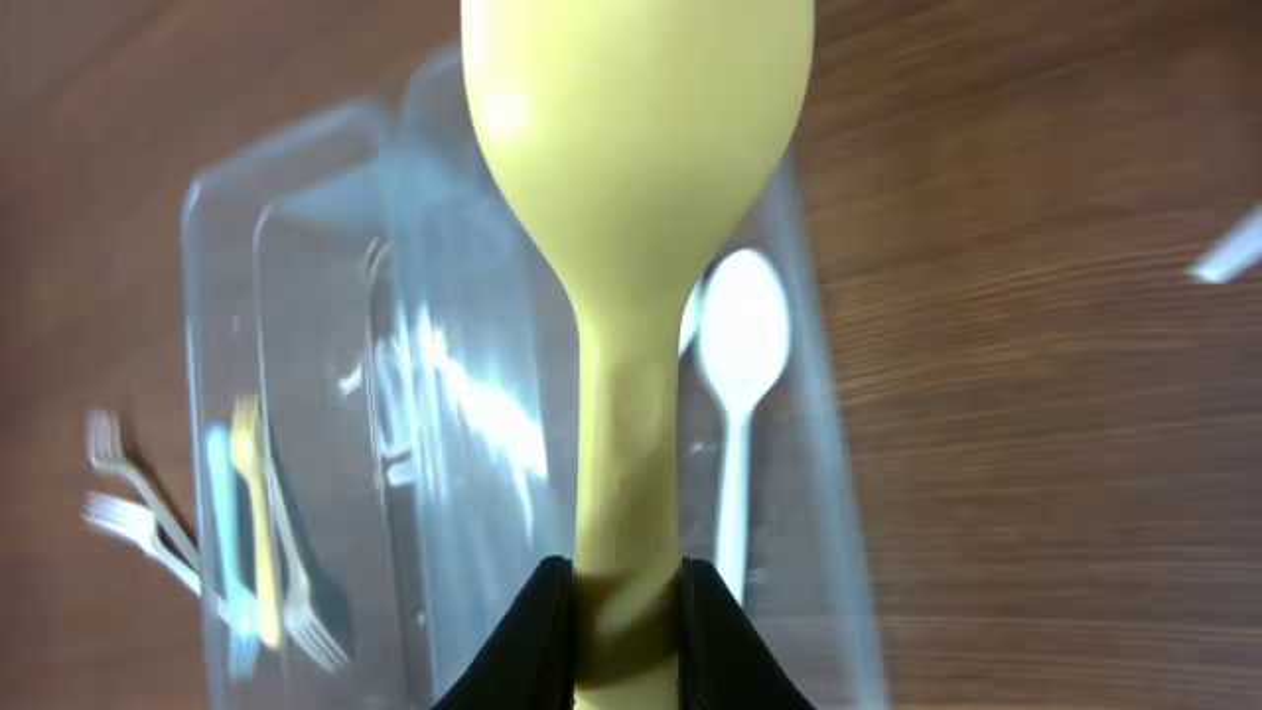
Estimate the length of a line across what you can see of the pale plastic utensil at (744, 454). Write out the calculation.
Physical size ≈ 14.4 cm
Edge pixels: (744, 249), (744, 584)
Apparent size = 584 − 249 = 335 px
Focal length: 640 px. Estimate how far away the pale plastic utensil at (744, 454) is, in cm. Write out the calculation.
Distance = focal length × physical size / apparent size = 640 × 14.4 / 335 = 27.5 cm
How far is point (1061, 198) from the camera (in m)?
0.234
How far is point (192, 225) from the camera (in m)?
0.443
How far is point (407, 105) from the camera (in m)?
0.366
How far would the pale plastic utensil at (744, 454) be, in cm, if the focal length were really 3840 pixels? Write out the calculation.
Distance = focal length × physical size / apparent size = 3840 × 14.4 / 335 = 165.1 cm
